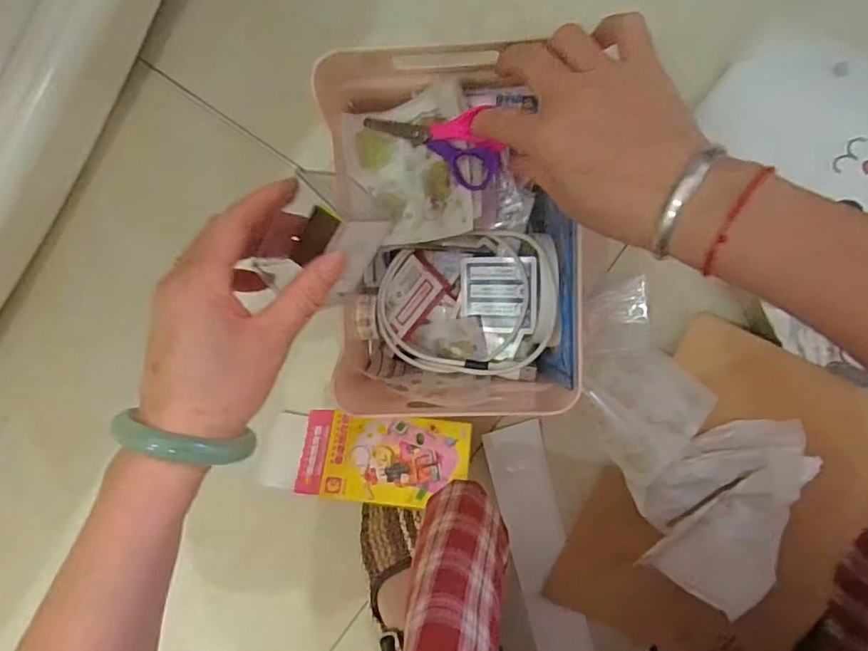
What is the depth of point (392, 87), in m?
0.342
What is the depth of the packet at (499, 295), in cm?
40.4
